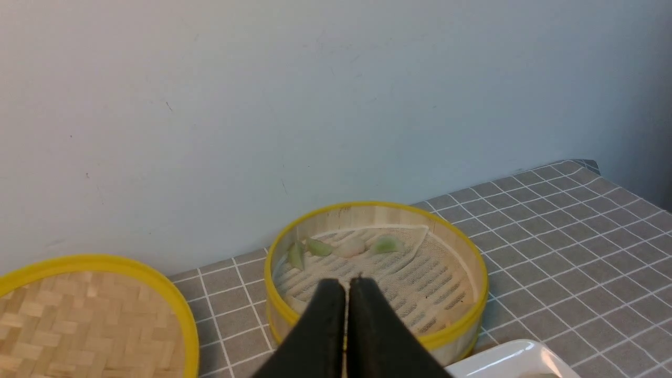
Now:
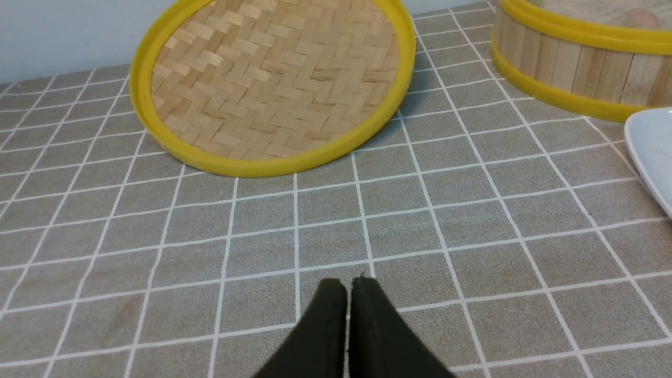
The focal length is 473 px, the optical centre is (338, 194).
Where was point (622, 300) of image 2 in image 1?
out of view
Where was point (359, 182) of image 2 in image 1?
out of view
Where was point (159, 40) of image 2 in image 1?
out of view
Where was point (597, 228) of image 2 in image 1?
out of view
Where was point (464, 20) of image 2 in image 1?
[246, 271]
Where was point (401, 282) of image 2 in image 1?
out of view
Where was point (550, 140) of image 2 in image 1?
out of view
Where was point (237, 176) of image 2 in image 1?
out of view
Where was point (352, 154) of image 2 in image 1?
out of view
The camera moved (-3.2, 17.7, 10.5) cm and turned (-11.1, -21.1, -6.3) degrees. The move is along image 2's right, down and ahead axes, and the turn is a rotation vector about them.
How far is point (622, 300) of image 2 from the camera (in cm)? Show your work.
In image 1: out of view, so can't triangulate
Estimated depth ≈ 25.8 cm
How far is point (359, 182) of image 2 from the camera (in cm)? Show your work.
In image 1: out of view, so can't triangulate
Estimated depth ≈ 35.7 cm
